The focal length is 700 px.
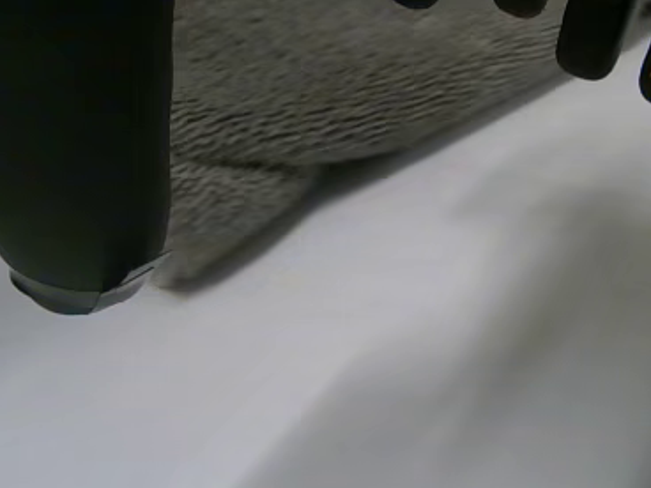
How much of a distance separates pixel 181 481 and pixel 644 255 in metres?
0.127

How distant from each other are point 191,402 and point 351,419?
0.040m

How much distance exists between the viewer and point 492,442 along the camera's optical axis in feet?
0.467

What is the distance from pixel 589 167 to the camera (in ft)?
0.727

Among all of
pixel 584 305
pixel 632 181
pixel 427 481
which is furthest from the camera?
pixel 632 181

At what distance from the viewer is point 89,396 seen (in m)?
0.181

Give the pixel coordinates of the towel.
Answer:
(289, 48)

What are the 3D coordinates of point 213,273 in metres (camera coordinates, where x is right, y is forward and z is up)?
(-0.033, 0.214, -0.008)

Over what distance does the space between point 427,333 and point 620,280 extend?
0.052 m

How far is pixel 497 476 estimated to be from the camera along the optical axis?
0.136m

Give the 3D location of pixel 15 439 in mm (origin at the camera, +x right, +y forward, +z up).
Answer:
(-72, 175, -45)

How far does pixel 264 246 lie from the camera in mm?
220

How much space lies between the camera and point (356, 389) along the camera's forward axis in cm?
16.3

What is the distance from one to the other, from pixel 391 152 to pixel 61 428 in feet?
0.465

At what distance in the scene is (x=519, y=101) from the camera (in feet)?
0.893

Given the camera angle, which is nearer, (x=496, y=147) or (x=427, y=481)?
(x=427, y=481)

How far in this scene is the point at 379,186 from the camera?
9.37 inches
